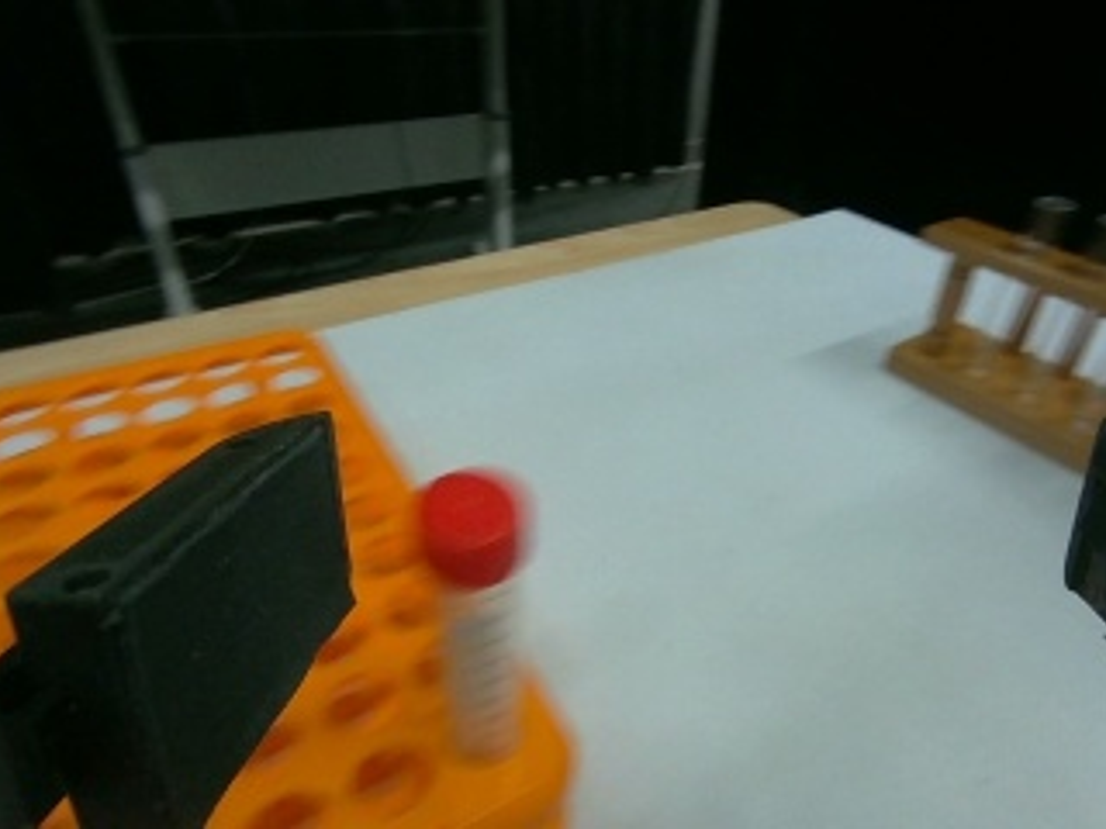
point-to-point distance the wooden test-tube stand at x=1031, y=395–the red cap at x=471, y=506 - 34.6 cm
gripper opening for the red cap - 1.6 cm
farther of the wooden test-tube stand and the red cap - the wooden test-tube stand
